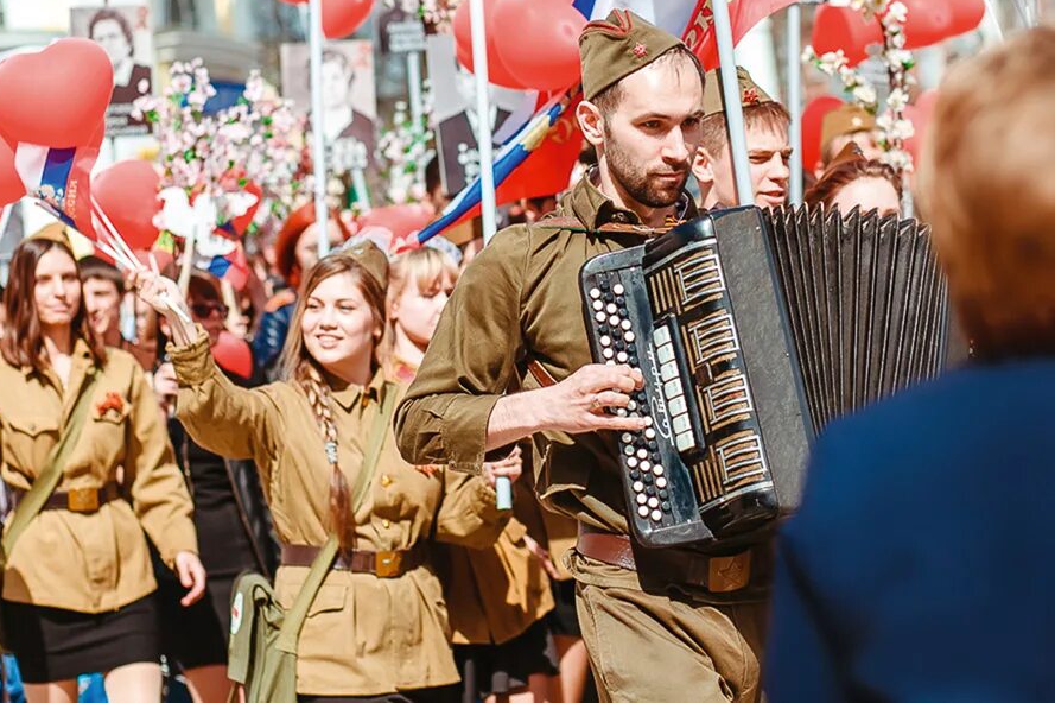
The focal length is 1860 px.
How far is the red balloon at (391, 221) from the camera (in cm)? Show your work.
Endpoints: (357, 223), (435, 216)
Actual size: about 39.0 cm
Size in pixels = sqrt((435 - 357)^2 + (223 - 216)^2) = 78 px
Distance = focal length * actual size / size in pixels = 1860 * 39.0 / 78 = 930.0 cm
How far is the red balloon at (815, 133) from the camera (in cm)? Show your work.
Endpoints: (835, 96), (804, 170)
Actual size: about 41.1 cm
Size in pixels = sqrt((835 - 804)^2 + (170 - 96)^2) = 80 px
Distance = focal length * actual size / size in pixels = 1860 * 41.1 / 80 = 955.6 cm
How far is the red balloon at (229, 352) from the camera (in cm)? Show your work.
Endpoints: (211, 346), (253, 368)
Actual size: about 20.8 cm
Size in pixels = sqrt((253 - 211)^2 + (368 - 346)^2) = 47 px
Distance = focal length * actual size / size in pixels = 1860 * 20.8 / 47 = 823.1 cm
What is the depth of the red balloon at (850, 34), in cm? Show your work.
Endpoints: (812, 23), (881, 44)
Actual size: about 34.2 cm
Size in pixels = sqrt((881 - 812)^2 + (44 - 23)^2) = 72 px
Distance = focal length * actual size / size in pixels = 1860 * 34.2 / 72 = 883.5 cm
